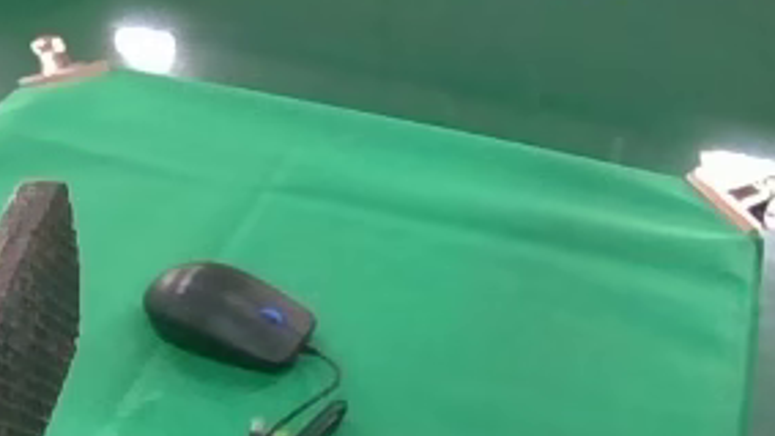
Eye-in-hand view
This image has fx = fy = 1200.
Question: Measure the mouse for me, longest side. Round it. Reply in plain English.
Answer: About 10 cm, I think.

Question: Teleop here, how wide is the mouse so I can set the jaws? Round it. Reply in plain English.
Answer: Roughly 5 cm.

